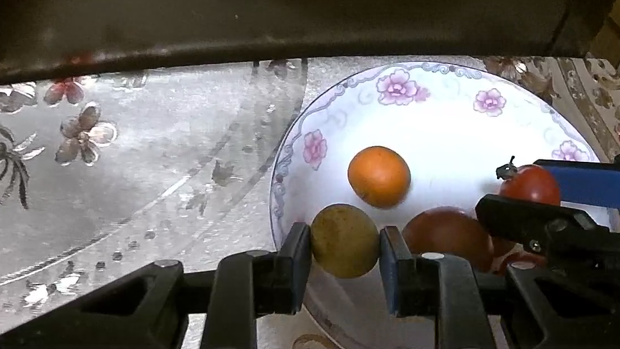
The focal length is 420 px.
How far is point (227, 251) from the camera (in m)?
0.193
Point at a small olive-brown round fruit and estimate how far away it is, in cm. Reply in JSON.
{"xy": [345, 235], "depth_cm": 14.0}
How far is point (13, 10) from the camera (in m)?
0.192
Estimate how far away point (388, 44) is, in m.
0.283
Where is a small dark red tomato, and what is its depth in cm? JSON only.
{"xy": [532, 182], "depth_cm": 15.9}
